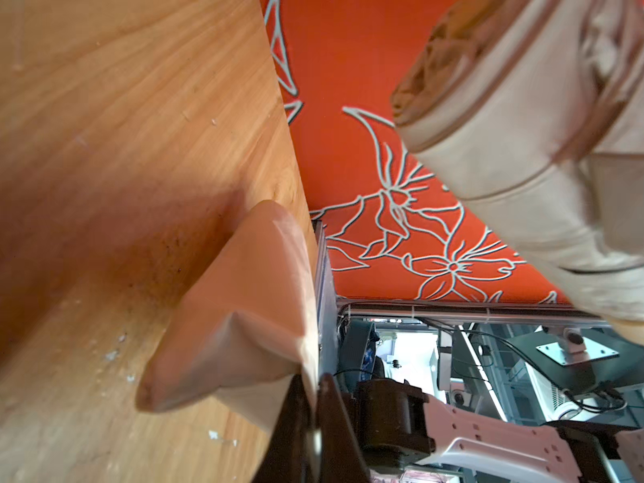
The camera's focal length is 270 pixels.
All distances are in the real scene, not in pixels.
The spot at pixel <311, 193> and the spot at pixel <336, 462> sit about 46.8 centimeters from each other.
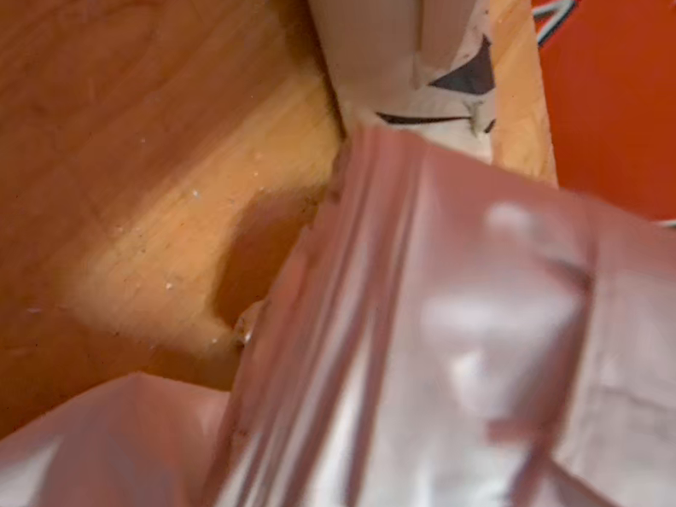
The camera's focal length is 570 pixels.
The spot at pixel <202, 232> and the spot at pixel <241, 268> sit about 2.0 centimeters from each other.
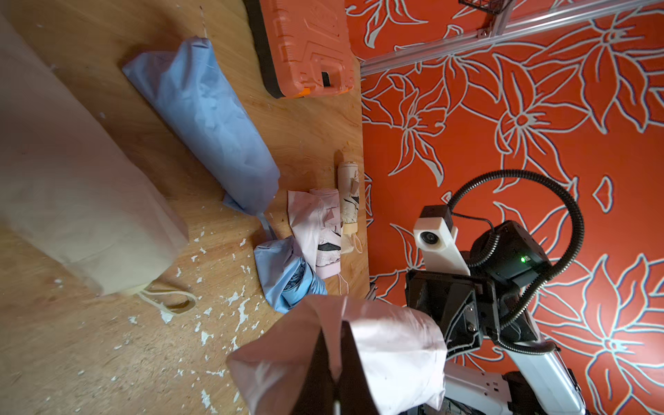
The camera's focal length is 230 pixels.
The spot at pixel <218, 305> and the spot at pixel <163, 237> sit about 12.8 centimeters from each other.
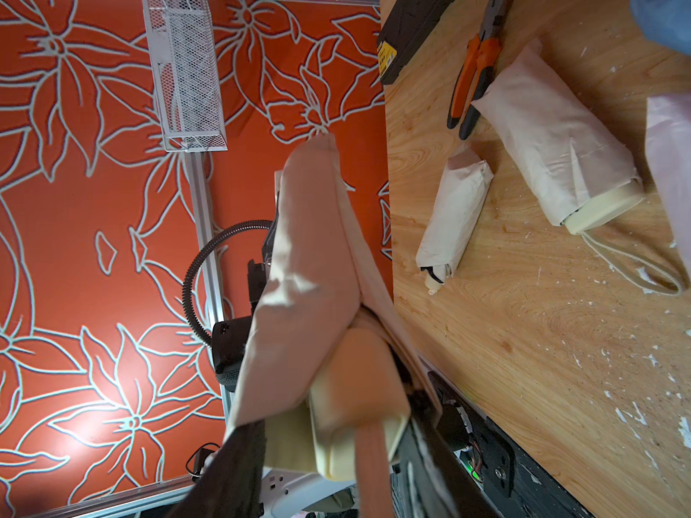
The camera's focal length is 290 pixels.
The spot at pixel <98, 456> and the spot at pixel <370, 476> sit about 88.9 centimeters from each other.
